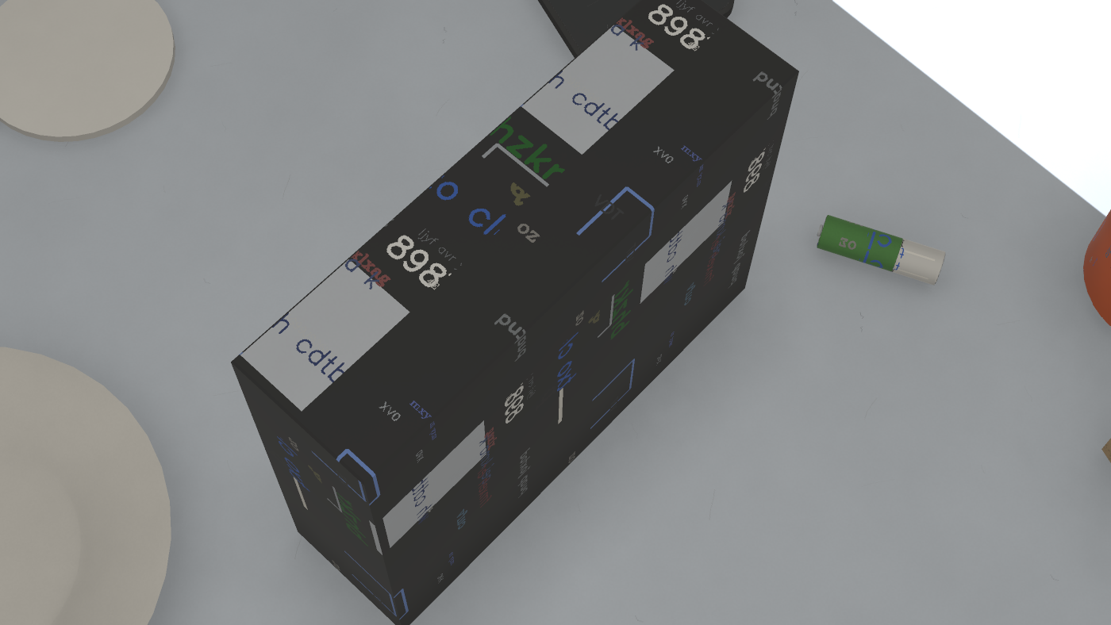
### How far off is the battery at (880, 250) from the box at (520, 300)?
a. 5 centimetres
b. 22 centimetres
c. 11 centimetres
b

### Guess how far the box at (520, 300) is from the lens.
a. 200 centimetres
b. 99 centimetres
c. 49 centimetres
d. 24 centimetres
c

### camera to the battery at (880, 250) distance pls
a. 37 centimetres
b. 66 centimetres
b

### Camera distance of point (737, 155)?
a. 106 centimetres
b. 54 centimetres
b

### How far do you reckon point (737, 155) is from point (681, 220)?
3 centimetres

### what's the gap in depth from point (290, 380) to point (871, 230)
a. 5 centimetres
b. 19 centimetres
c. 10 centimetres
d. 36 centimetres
b

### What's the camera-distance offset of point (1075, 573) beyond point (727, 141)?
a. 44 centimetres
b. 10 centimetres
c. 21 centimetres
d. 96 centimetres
b

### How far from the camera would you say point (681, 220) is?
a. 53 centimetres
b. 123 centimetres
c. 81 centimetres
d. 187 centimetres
a

